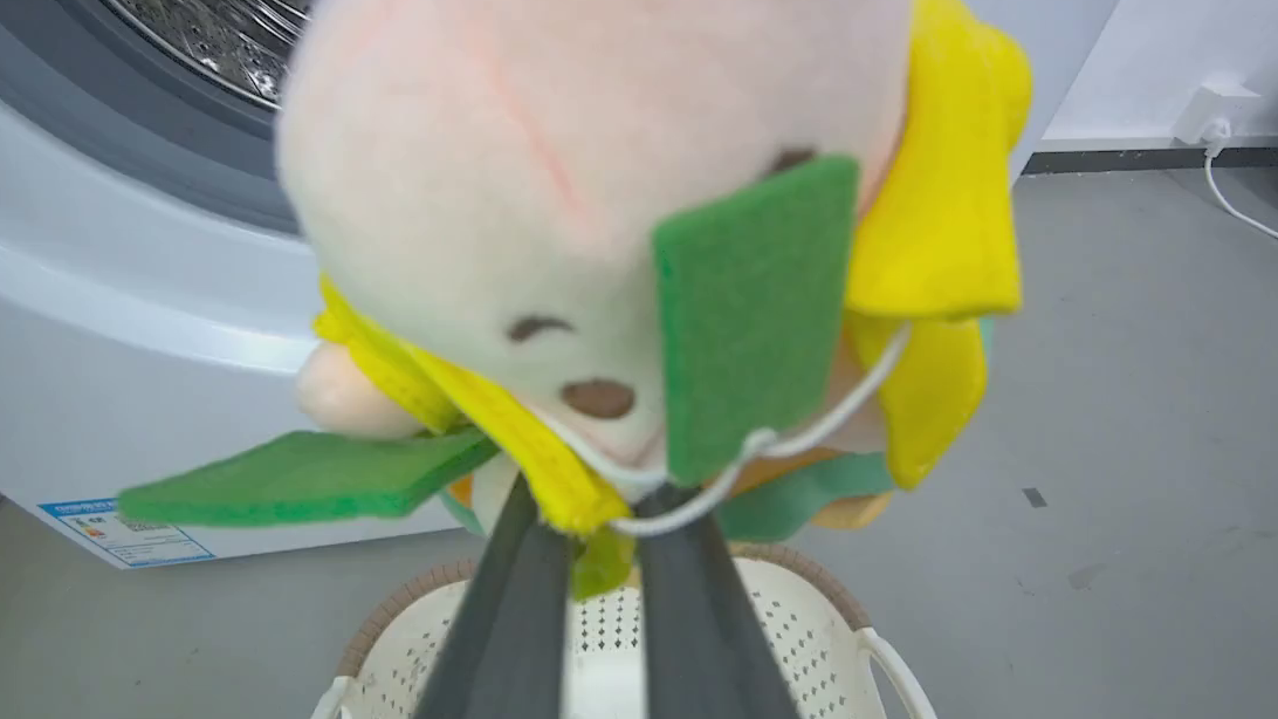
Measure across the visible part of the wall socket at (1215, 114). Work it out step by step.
True size: about 11.1 cm
Opposite edges: (1195, 144), (1236, 84)
Apparent size = sqrt((1236 - 1195)^2 + (144 - 84)^2) = 73 px
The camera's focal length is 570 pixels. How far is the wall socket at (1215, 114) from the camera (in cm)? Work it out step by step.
Distance from the camera = focal length * true size / apparent size = 570 * 11.1 / 73 = 86.7 cm
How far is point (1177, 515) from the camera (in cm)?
53.8
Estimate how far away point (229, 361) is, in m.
0.295
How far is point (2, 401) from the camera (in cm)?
28.7
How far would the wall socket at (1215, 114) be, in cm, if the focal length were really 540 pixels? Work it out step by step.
Distance from the camera = focal length * true size / apparent size = 540 * 11.1 / 73 = 82.1 cm
